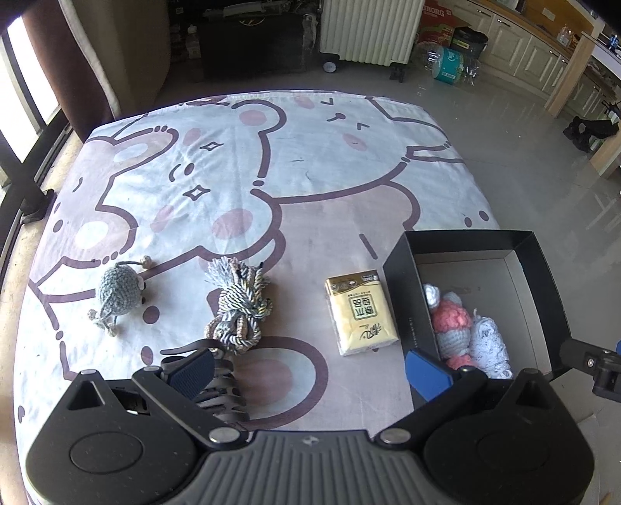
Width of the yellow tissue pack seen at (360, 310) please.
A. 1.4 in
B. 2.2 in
B

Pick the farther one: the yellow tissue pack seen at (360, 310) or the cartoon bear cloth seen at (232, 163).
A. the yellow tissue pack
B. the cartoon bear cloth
B

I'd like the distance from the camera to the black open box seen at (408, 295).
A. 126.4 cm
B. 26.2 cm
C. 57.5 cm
B

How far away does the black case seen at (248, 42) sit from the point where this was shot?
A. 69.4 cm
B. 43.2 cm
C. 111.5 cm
A

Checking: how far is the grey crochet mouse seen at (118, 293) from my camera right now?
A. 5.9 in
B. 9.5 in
B

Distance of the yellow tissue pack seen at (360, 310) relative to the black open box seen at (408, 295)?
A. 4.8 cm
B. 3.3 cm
A

